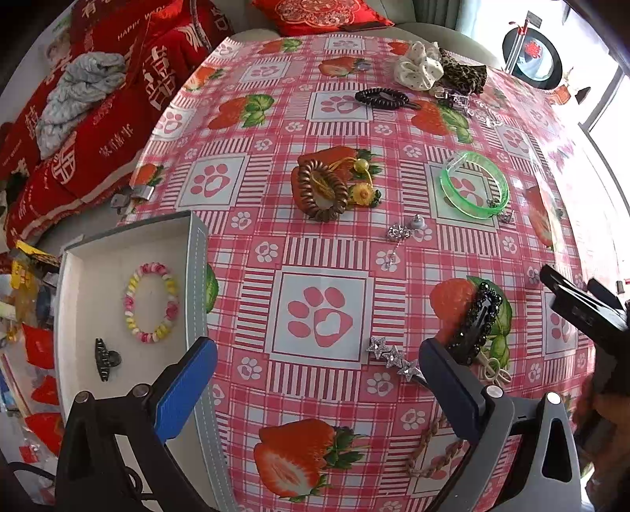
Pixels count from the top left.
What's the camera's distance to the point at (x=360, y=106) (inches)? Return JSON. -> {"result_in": 9.5}
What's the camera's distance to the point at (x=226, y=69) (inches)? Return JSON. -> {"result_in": 12.2}
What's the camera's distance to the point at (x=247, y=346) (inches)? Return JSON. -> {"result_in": 6.8}
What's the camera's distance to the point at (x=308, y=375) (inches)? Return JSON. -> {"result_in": 6.5}
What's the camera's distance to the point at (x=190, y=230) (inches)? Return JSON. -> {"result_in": 6.6}
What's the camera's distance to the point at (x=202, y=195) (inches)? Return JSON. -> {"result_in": 8.6}
